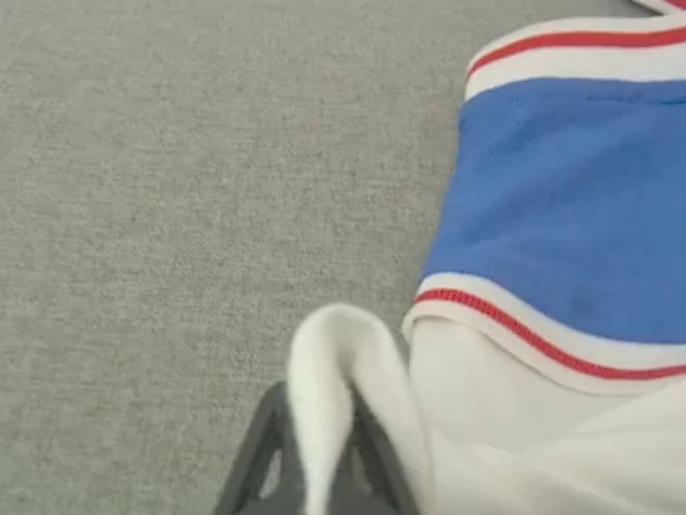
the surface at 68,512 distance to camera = 14 centimetres
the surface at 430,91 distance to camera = 24 centimetres
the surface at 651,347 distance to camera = 16 centimetres
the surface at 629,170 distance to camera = 19 centimetres
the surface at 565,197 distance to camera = 19 centimetres
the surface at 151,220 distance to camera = 19 centimetres
